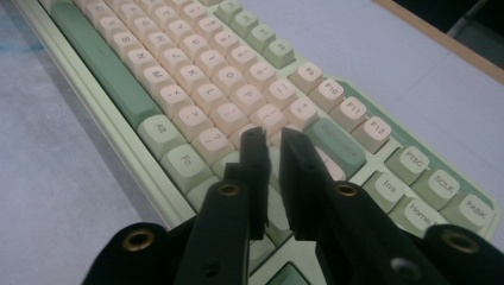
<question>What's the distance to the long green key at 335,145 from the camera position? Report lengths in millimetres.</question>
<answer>approx. 147mm</answer>
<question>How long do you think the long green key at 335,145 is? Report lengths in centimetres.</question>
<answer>approx. 3.5cm</answer>
